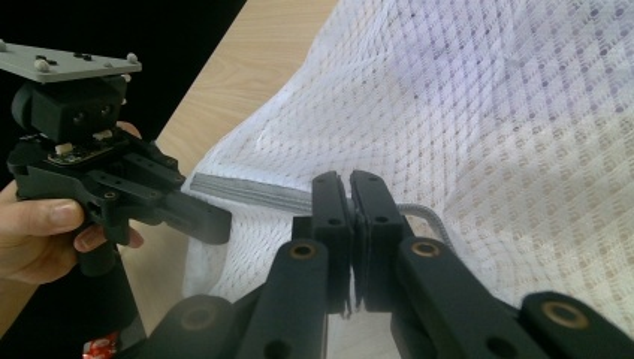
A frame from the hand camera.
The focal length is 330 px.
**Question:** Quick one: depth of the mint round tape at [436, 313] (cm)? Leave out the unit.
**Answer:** Not in this picture

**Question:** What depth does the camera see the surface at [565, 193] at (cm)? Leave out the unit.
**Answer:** 11.9

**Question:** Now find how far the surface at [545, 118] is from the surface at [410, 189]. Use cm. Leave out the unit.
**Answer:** 6.0

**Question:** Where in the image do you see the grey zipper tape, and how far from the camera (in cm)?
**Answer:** [248, 189], 15.2 centimetres

